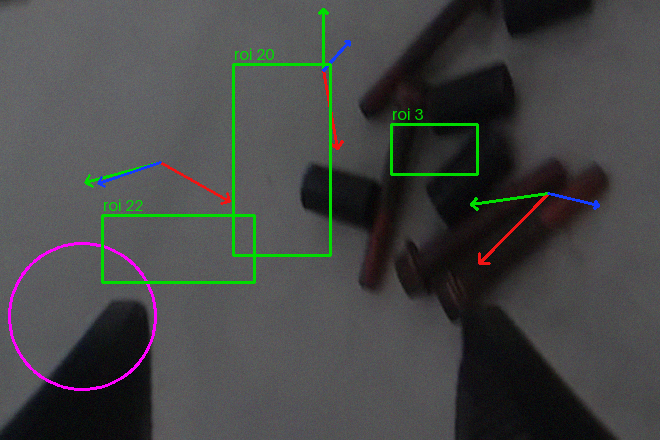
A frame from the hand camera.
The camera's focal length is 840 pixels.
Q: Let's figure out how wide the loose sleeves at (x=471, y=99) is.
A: 20 mm
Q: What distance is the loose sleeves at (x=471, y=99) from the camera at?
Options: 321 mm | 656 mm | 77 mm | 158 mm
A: 321 mm
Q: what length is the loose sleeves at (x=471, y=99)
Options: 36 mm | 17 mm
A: 36 mm
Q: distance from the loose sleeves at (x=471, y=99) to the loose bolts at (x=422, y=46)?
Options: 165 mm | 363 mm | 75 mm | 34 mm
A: 34 mm
